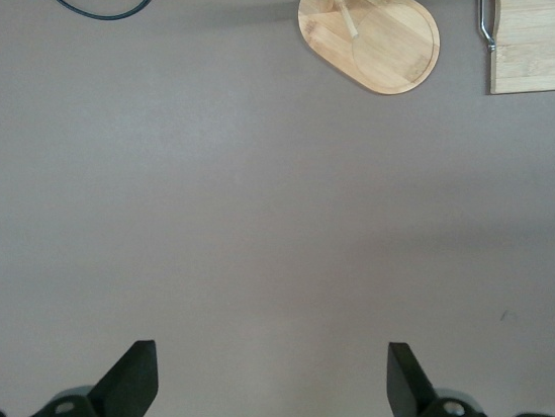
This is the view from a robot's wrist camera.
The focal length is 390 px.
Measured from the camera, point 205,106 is 24 in away.
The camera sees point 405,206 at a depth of 24 in.
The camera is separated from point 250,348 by 26 in.
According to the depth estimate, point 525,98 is 23 in from the camera.
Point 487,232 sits 24 in from the camera.
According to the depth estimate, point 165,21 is 24 in from the camera.
